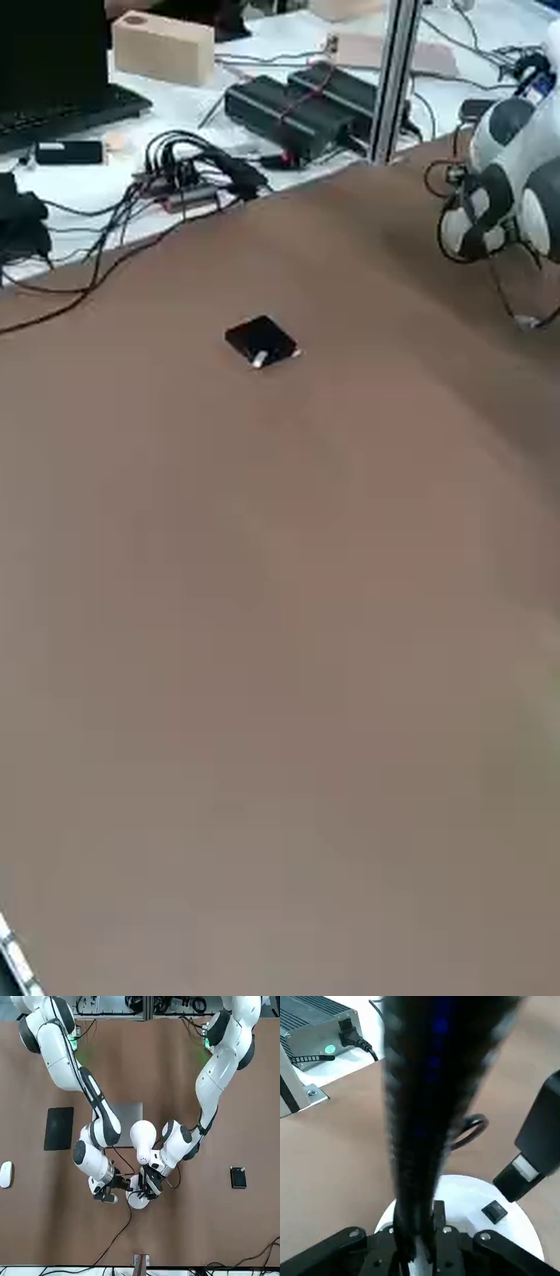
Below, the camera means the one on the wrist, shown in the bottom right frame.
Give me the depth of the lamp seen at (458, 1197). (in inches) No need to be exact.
8 in
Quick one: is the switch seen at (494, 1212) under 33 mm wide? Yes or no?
yes
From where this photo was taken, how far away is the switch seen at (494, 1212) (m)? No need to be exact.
0.20 m
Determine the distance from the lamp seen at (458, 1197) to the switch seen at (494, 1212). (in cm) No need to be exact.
3 cm
